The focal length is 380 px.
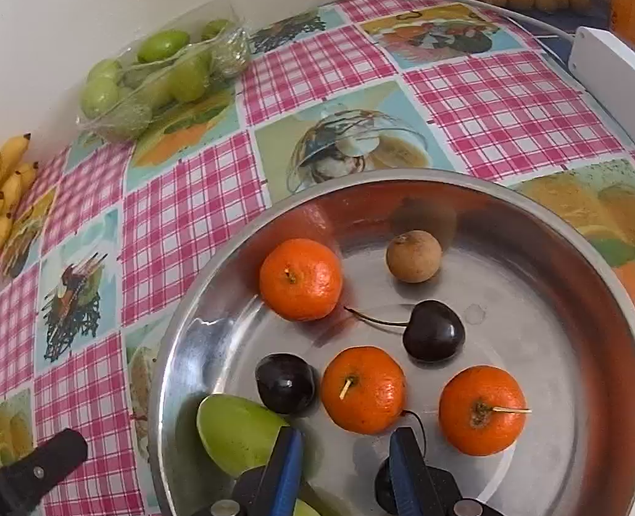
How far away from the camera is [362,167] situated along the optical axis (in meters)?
0.237

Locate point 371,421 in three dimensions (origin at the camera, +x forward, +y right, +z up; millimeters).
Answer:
(140, 21, -65)

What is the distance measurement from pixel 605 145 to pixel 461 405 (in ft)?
0.685

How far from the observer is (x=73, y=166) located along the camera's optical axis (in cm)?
38.5

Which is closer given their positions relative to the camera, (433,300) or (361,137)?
(433,300)

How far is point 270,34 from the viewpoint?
37.2cm

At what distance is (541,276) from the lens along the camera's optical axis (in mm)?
160

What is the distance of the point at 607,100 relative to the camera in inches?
8.11

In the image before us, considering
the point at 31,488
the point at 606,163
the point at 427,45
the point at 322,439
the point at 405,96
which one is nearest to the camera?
the point at 31,488

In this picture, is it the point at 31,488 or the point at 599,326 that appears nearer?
the point at 31,488

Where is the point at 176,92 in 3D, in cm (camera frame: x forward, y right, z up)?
(32.1, -13.2, 16.2)

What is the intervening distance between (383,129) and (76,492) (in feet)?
1.089

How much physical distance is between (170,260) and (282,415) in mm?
137

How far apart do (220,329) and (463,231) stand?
13.5 centimetres

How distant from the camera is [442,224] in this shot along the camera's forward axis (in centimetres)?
18.6

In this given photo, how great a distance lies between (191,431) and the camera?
0.170 m

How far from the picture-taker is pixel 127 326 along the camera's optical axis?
0.236m

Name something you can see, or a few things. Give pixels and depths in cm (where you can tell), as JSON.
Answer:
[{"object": "metal bowl", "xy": [613, 348], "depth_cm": 12.5}, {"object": "white box", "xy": [631, 89]}]
